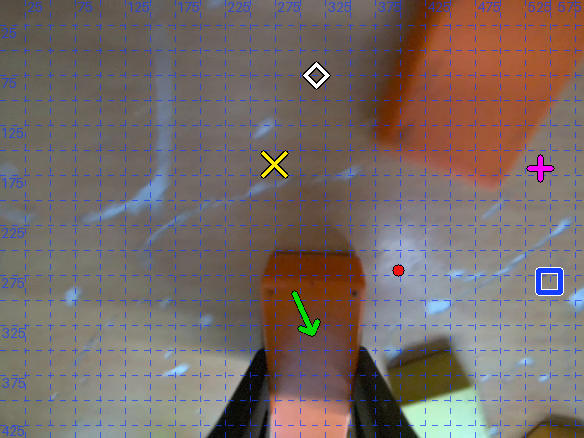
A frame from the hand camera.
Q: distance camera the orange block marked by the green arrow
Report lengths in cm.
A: 7.1
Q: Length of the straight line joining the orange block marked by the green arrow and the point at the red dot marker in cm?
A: 3.4
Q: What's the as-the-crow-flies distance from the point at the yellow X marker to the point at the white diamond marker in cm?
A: 2.2
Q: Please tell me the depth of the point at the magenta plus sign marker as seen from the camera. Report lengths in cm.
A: 6.3
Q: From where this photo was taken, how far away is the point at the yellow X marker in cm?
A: 6.6
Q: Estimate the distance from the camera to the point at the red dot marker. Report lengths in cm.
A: 7.9
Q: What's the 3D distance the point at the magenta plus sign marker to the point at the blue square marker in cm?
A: 4.1
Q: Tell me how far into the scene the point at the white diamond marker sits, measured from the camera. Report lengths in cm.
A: 5.7
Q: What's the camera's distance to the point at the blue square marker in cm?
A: 7.8
